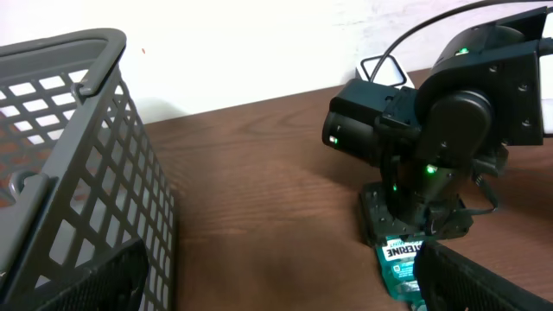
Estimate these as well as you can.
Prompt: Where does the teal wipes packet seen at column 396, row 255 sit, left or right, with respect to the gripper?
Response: right

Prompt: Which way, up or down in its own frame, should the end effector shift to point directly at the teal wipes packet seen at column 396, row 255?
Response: down

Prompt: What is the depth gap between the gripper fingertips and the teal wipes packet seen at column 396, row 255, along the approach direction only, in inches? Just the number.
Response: 7

